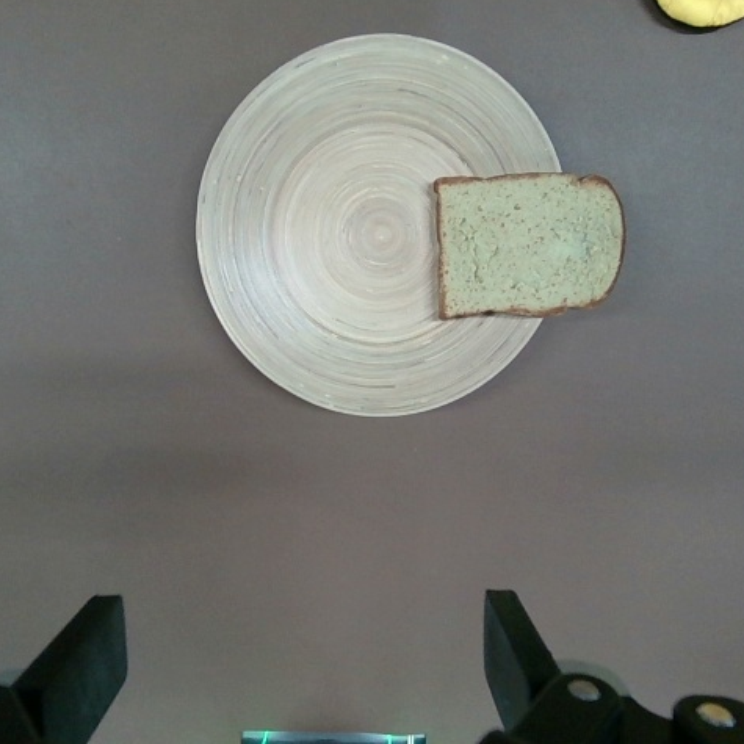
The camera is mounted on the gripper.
1. In the wrist camera image, does the bread at <531, 243> need to be moved right or left to be at the plate at <315, 223>?
left
2. Do you think the bread at <531, 243> is too wide for the gripper fingers if they open to 8.4 cm? (Y/N)
Y
